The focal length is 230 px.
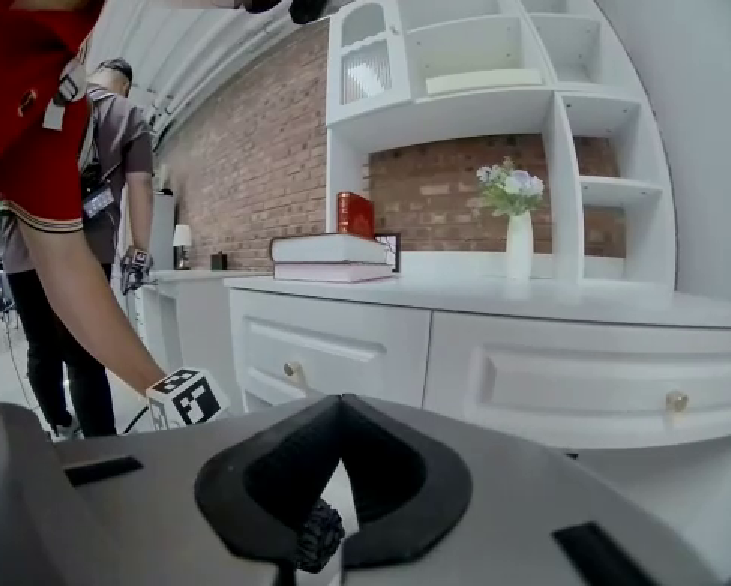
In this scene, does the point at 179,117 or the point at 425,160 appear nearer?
the point at 425,160

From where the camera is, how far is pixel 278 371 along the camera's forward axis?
366mm

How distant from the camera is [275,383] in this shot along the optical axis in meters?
0.37

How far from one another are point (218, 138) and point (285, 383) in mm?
2116

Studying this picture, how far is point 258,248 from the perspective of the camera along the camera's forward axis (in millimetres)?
1324

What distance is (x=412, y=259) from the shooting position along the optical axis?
33.07 inches

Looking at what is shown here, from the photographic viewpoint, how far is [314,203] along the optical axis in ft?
3.62

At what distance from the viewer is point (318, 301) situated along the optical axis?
1.013 ft

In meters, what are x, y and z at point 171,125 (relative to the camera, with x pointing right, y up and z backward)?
(-2.405, 2.126, -1.850)

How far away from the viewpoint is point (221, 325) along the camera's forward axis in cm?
94.2

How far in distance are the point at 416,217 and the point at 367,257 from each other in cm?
57.6

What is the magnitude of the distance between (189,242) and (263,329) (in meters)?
1.82

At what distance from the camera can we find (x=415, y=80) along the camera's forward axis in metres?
0.53

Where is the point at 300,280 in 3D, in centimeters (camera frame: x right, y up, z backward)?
(-11.0, 2.2, -37.6)

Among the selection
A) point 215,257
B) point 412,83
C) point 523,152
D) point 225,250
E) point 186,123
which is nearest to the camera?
point 412,83

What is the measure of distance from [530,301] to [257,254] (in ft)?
4.73

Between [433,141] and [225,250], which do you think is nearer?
[433,141]

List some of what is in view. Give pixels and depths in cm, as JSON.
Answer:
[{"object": "vase", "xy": [518, 224], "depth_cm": 55.7}, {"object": "cabinet", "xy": [518, 353], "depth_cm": 20.8}]
